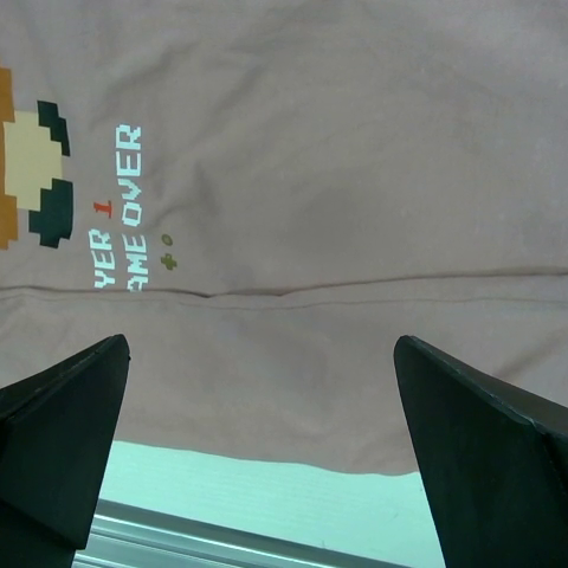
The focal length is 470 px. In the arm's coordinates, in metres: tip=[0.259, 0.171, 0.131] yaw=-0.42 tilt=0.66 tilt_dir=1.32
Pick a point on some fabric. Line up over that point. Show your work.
Fabric: at (264, 189)
Spot straight below the gripper: (290, 275)
Offset right in the image ≈ -0.015 m
Offset up in the image ≈ 0.047 m
Image right, in the arm's axes = (cos(yaw), sin(yaw)) = (cos(-0.42), sin(-0.42)) = (0.913, -0.408)
Image up, in the arm's axes = (-sin(yaw), cos(yaw)) = (0.408, 0.913)
Move = offset right × image right + offset up × image up = -0.015 × (0.913, -0.408) + 0.047 × (0.408, 0.913) = (0.005, 0.049) m
Target = tip + move = (0.259, 0.171) + (0.005, 0.049) = (0.264, 0.220) m
Length of the move = √(0.005² + 0.049²) = 0.049 m
Already lined up (within 0.02 m)? 0.049 ≥ 0.02, so no
